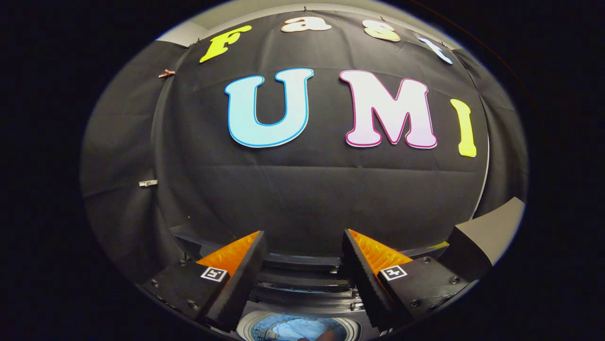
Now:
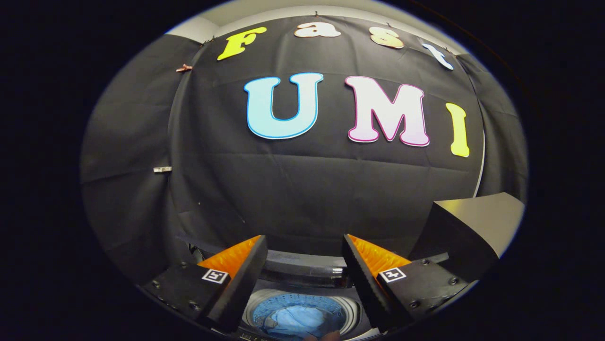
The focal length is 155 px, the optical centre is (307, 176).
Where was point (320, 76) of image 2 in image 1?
[310, 72]
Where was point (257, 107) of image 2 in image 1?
[240, 111]
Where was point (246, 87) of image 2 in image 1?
[226, 89]
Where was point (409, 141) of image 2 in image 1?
[415, 143]
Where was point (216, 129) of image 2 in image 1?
[197, 137]
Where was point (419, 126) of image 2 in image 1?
[426, 125]
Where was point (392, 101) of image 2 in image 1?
[395, 98]
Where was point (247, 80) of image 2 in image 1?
[228, 81]
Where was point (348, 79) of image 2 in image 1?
[342, 74]
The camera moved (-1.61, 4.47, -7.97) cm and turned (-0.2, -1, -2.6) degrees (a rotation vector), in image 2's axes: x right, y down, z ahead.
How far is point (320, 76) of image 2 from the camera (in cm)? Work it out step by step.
Same point in image 1: (310, 72)
Lens distortion: too large to triangulate
Depth by eye ≈ 49.9 cm
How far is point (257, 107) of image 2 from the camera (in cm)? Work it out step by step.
Same point in image 1: (240, 111)
Lens distortion: too large to triangulate
Depth by eye ≈ 55.3 cm
